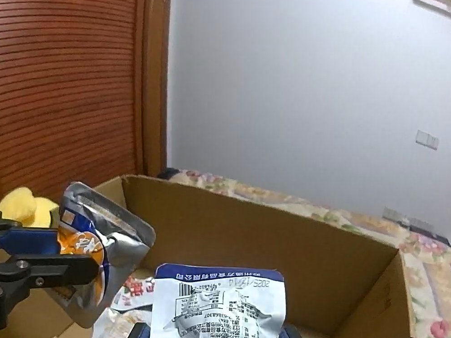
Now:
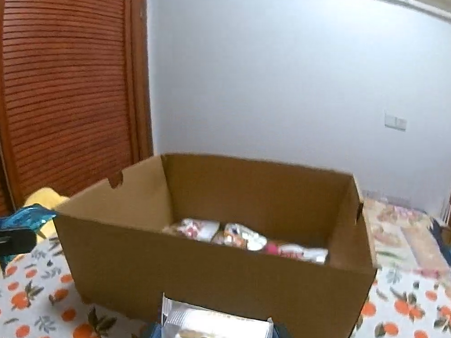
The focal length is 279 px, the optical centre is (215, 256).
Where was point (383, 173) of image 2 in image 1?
[408, 193]
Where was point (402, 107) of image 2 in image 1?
[436, 124]
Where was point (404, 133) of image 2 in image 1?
[435, 153]
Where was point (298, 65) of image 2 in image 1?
[328, 65]
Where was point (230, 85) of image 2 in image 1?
[253, 80]
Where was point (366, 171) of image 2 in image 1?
[391, 188]
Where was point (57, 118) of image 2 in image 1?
[47, 106]
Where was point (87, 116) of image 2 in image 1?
[84, 104]
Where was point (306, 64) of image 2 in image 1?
[337, 65]
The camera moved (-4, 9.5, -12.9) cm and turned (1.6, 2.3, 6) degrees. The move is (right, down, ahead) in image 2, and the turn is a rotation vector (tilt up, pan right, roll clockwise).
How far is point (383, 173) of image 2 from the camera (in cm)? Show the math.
In image 1: (408, 193)
Lens distortion: too large to triangulate
Depth ≈ 173.1 cm
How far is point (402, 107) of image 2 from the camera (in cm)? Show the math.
In image 1: (436, 124)
Lens distortion: too large to triangulate
Depth ≈ 140.5 cm
